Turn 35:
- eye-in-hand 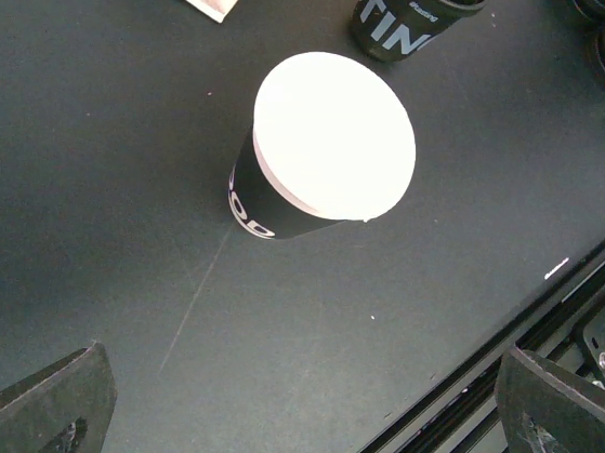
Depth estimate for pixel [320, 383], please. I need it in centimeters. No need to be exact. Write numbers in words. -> twenty-nine centimetres
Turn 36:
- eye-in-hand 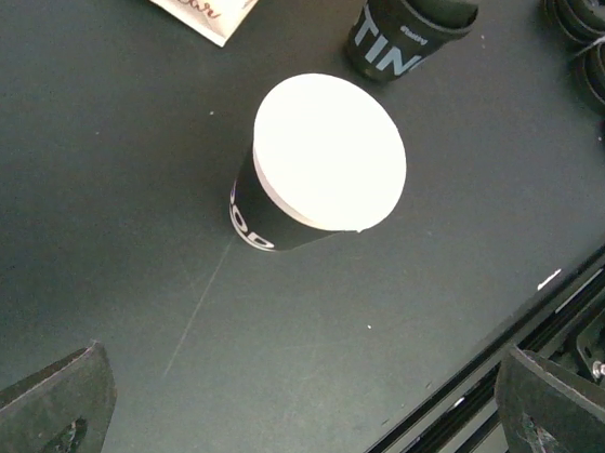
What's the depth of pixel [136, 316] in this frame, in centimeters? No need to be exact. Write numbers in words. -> twenty-six centimetres
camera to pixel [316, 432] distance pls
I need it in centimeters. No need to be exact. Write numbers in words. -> twenty-nine centimetres
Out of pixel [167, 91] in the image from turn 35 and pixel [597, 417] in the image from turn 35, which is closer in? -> pixel [597, 417] in the image from turn 35
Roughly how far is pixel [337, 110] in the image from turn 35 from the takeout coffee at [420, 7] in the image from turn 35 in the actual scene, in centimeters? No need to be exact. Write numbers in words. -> fifteen centimetres
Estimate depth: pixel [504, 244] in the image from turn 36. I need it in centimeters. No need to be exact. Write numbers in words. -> forty-one centimetres
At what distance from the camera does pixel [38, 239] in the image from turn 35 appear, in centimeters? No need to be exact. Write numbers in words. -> twenty-four centimetres
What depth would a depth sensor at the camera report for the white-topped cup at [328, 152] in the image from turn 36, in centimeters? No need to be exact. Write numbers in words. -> twenty-two centimetres
